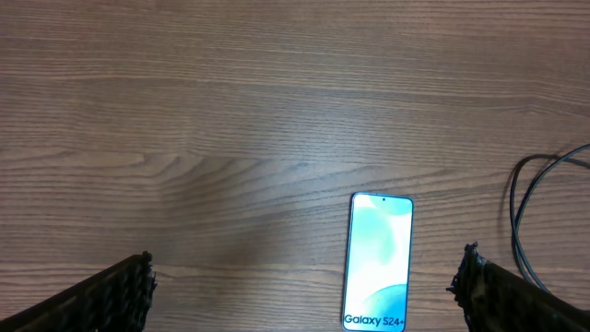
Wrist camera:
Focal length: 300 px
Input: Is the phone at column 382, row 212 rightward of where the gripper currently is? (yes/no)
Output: Yes.
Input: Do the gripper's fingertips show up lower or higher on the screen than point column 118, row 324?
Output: Higher.
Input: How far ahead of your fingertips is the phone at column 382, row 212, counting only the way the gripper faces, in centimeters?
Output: ~22 cm.
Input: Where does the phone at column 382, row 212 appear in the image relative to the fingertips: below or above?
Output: Above.
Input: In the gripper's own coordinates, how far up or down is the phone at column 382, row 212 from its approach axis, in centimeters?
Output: Down 13 cm.
